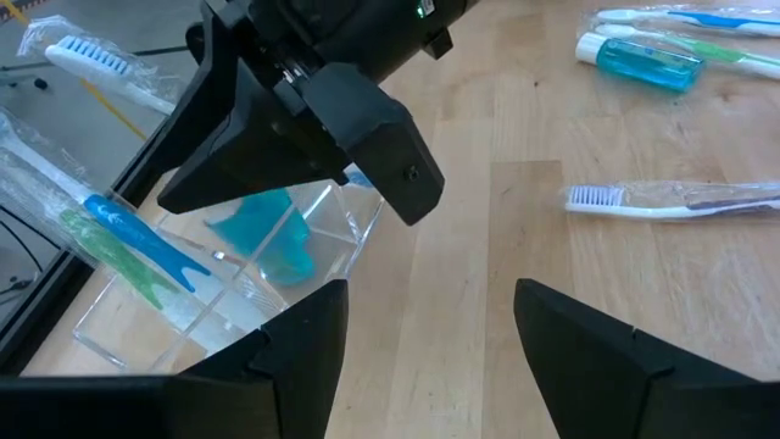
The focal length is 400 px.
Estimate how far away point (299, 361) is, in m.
0.069
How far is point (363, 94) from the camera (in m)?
0.111
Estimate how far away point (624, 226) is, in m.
0.233
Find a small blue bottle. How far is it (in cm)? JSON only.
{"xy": [667, 68], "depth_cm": 28.6}
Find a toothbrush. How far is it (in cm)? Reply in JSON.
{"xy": [77, 55], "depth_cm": 17.9}
